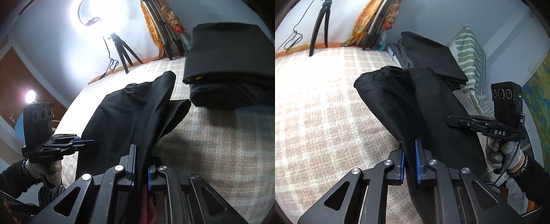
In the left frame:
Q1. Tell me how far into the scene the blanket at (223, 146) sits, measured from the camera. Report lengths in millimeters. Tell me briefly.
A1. The blanket at (223, 146) has a depth from the camera of 123 millimeters.

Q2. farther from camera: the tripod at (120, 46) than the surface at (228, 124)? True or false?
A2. true

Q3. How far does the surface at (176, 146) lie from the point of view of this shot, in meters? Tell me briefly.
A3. The z-distance from the camera to the surface at (176, 146) is 0.164 meters.

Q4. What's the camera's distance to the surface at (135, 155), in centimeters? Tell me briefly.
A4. The camera is separated from the surface at (135, 155) by 8.6 centimeters.

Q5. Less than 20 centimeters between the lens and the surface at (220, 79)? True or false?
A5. true

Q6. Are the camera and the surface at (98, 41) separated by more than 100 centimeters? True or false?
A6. false

